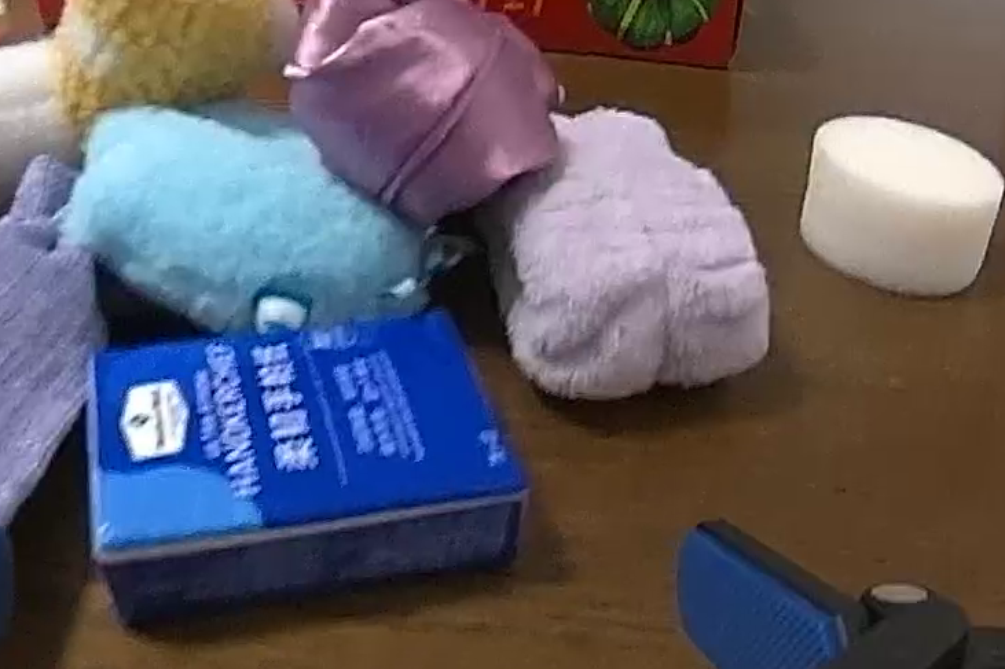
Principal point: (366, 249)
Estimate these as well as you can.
(1) What are the camera-frame x, y, z coordinates of the blue plush, in inches? The axes are x right, y down, z forward.
Solution: (-1.1, -0.7, 8.6)
(2) Estimate the camera-relative 3D coordinates of the blue tissue pack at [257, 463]. Units: inches. Axes: x right, y down, z forward.
Solution: (-0.6, 1.2, 6.8)
